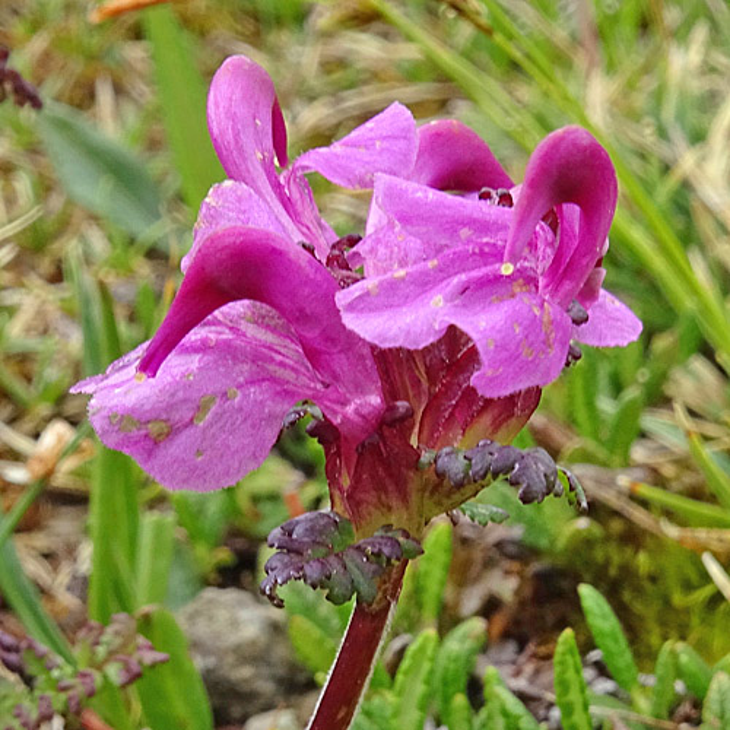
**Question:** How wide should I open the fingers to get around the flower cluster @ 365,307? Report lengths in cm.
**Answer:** 3.6

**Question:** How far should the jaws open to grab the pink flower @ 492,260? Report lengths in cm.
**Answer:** 1.6

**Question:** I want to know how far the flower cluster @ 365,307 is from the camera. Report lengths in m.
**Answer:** 0.097

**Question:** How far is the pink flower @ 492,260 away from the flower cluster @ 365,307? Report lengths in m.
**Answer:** 0.009

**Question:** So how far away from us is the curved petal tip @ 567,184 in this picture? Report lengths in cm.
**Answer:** 9.9

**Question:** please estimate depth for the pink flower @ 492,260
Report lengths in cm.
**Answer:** 10.0

